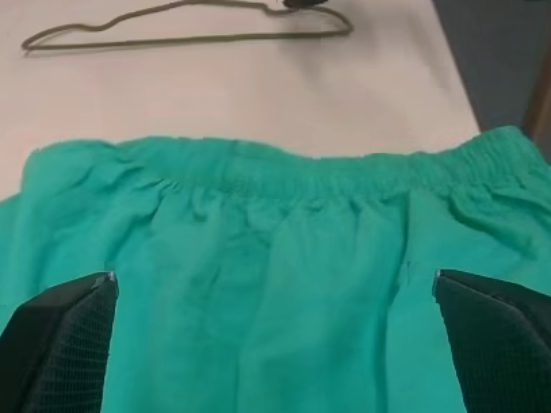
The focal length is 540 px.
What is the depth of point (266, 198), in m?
0.256
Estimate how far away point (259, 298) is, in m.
0.224
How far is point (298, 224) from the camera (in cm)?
24.0
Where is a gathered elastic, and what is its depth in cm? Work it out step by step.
Position in the image: (497, 157)
Opposite edges: (150, 171), (542, 159)
Size in pixels = sqrt((542 - 150)^2 + (171 - 159)^2) = 392 px
Real size: about 19.4 cm
Distance from the camera = focal length * real size / size in pixels = 540 * 19.4 / 392 = 26.7 cm
